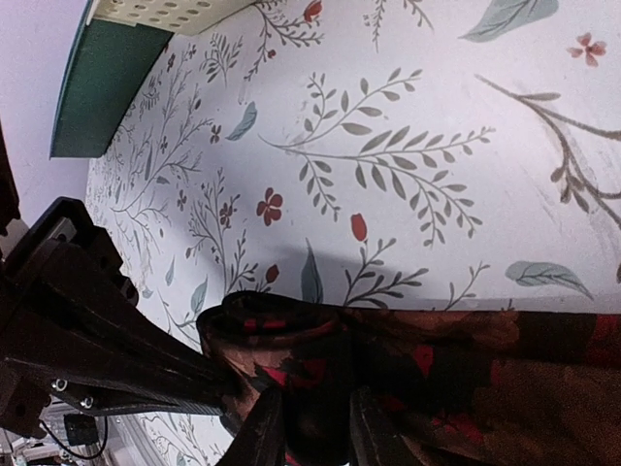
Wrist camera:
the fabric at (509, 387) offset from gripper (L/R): Right by 46 mm.
